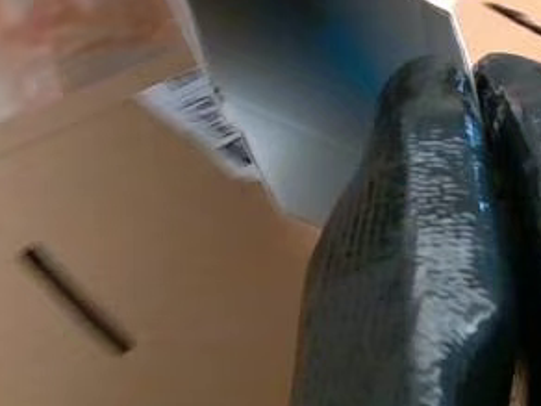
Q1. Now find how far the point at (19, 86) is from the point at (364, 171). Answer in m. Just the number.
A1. 0.195

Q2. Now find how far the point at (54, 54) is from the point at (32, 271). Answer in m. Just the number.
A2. 0.110

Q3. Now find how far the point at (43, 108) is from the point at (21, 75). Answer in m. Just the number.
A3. 0.022

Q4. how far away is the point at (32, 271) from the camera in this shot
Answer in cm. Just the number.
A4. 17.2

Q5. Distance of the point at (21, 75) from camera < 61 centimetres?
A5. Yes

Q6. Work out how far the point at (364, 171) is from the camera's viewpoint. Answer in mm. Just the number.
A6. 70

